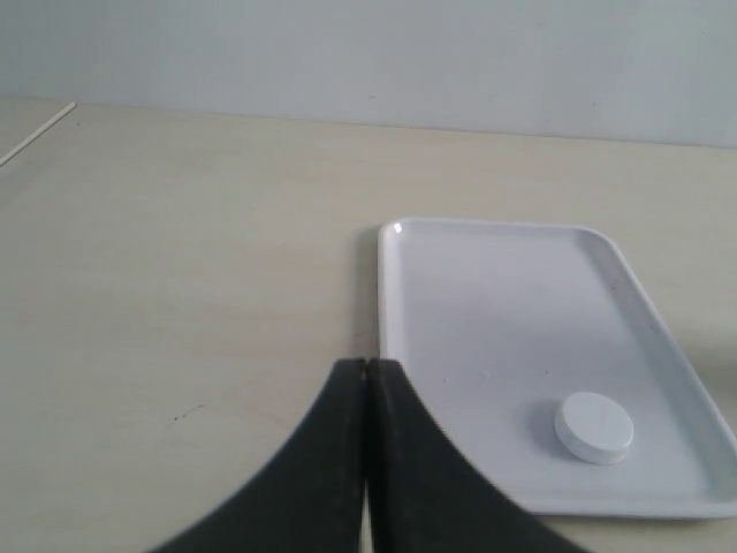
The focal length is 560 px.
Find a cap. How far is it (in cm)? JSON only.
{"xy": [593, 426], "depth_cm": 31.4}
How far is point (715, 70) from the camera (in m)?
0.63
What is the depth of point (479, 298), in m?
0.42
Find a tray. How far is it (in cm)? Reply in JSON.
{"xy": [508, 312], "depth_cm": 41.3}
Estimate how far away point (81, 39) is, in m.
0.66
